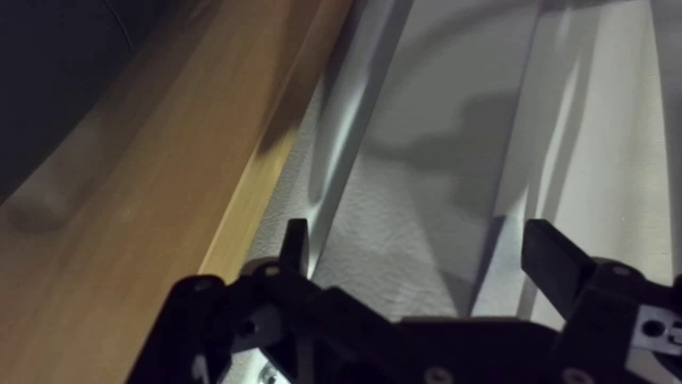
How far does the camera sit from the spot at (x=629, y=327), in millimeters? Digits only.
86
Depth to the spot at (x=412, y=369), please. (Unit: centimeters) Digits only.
7.1
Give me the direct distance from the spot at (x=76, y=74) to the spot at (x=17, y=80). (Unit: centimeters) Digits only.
3.6
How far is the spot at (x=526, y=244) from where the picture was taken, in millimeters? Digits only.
158
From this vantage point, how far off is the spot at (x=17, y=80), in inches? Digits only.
8.0
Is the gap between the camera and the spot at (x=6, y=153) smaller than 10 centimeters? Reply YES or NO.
NO
